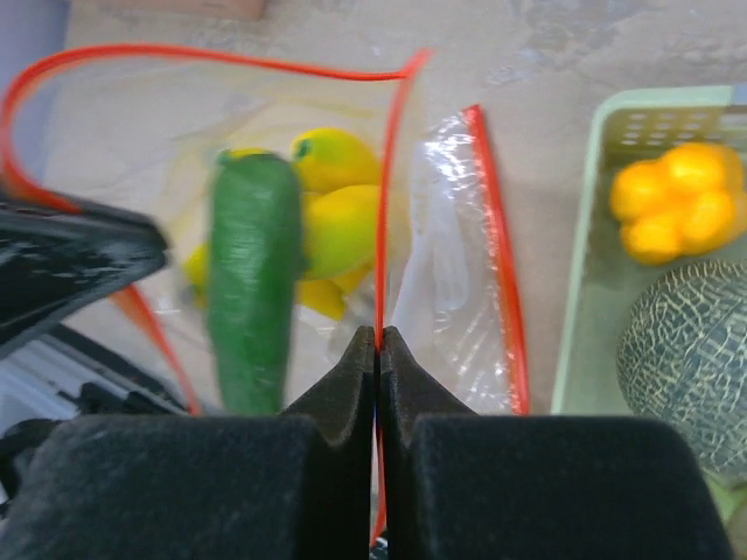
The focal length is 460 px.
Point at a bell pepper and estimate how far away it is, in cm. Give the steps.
Pixel: (678, 203)
Opposite edges: (665, 153), (697, 253)
Apparent span = √((697 − 665)² + (253 − 153)²) = 105 px
Real span ≈ 5.8 cm
Depth = focal length × real span ÷ apparent span = 460 × 5.8 ÷ 105 = 25.4 cm
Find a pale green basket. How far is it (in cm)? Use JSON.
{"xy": [639, 123], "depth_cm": 27.3}
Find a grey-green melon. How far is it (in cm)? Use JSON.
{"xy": [683, 343], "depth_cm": 21.7}
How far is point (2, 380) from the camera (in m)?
0.621
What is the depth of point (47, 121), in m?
0.591
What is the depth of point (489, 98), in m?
0.362
